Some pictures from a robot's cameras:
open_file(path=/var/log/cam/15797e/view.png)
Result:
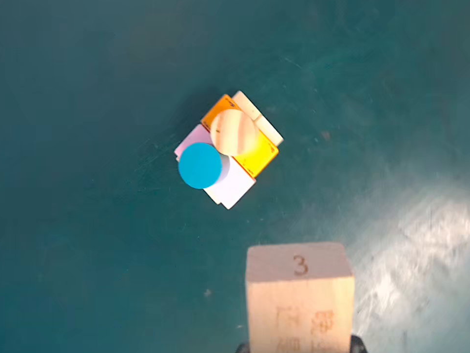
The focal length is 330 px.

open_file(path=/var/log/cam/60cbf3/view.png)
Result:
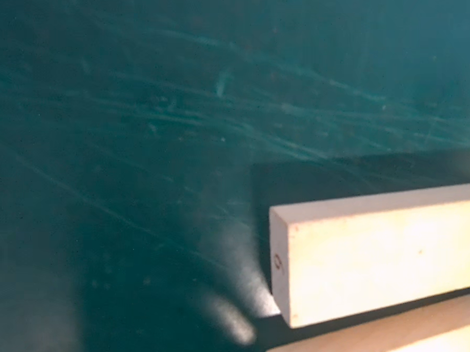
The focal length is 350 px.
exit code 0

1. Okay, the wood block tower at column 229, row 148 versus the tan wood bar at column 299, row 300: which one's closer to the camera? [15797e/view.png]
The tan wood bar
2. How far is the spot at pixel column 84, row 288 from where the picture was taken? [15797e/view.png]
Approx. 12.8 in
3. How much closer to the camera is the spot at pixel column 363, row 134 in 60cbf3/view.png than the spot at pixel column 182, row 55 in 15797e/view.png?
7.9 in
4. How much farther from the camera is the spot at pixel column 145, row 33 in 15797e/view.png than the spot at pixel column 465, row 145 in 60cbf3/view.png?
7.8 in
